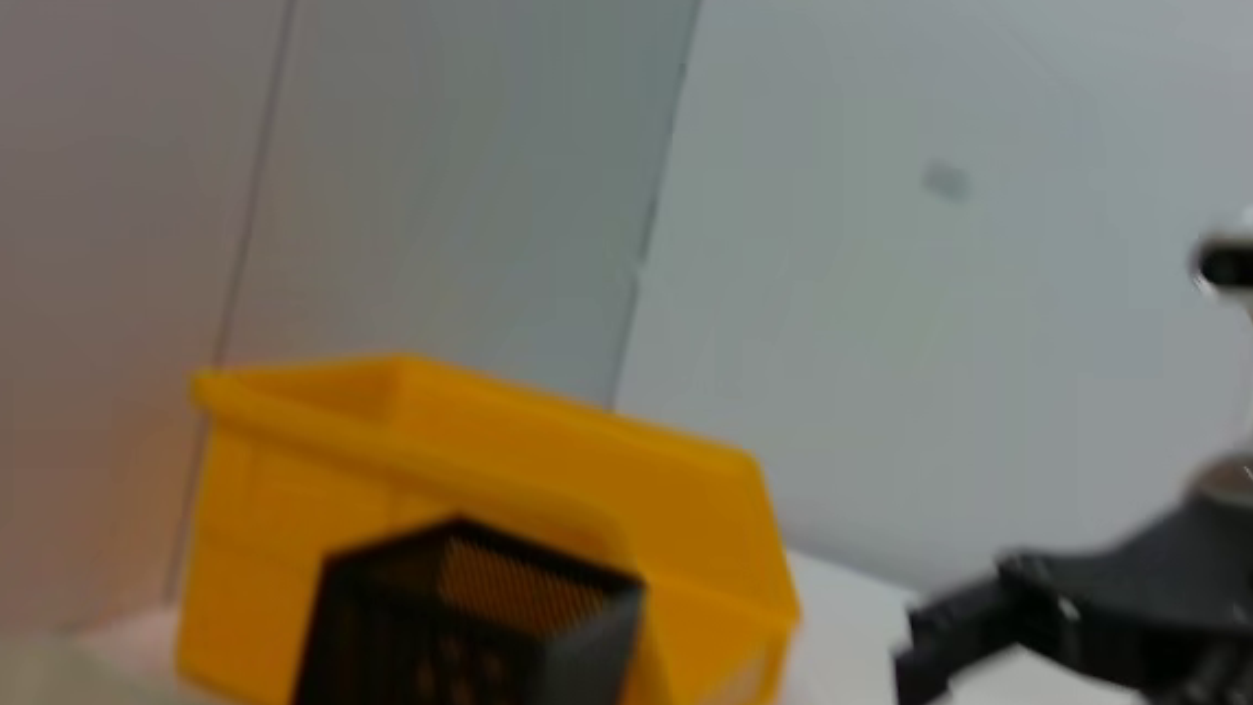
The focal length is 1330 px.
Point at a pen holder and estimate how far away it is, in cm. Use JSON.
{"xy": [452, 633], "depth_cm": 34.9}
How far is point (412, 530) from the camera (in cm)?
40.6
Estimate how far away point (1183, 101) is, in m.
0.82
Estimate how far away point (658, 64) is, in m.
0.90
